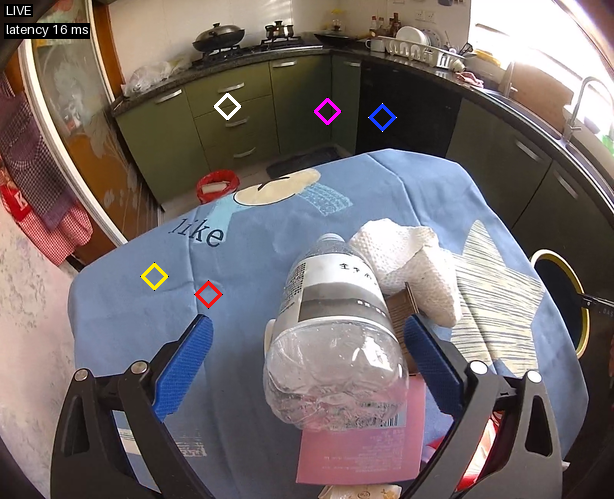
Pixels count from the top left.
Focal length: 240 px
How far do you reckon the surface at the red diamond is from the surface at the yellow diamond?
79 mm.
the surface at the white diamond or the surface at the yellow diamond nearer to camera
The surface at the yellow diamond.
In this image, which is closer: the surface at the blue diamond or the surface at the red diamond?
The surface at the red diamond.
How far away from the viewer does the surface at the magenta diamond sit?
1379 mm.
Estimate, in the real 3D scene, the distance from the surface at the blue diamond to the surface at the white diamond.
850 mm.
